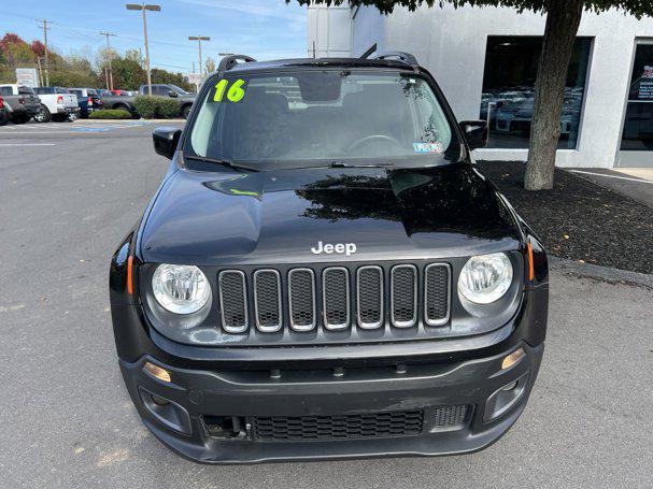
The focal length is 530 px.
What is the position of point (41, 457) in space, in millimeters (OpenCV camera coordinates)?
(-1399, 1045, 2606)

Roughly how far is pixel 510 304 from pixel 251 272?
1.05m

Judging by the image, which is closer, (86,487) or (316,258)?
(316,258)

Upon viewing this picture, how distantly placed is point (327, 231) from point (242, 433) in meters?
0.86

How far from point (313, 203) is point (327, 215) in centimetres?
16

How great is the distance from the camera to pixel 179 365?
6.59 feet

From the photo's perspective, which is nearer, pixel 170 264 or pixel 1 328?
pixel 170 264

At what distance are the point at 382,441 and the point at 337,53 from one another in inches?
1028

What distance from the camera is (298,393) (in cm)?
196

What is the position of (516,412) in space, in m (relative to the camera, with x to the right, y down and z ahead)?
(0.81, 0.71, 2.24)

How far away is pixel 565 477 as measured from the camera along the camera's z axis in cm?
244

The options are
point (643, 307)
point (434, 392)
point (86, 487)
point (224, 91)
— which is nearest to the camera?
point (434, 392)

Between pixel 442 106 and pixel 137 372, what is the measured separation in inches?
98.5

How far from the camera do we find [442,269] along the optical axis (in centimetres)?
207

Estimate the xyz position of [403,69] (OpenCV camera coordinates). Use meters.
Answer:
(0.53, -1.20, 3.63)

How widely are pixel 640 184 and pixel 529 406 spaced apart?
7649mm

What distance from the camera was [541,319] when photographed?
2.22 meters

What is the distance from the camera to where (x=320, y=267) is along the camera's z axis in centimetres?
201

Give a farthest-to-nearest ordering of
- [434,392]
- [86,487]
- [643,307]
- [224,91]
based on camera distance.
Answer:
[643,307]
[224,91]
[86,487]
[434,392]

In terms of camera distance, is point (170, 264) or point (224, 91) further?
point (224, 91)

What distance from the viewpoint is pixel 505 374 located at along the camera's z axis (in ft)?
6.85

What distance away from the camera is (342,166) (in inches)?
116

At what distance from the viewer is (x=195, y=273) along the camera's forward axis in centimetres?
206
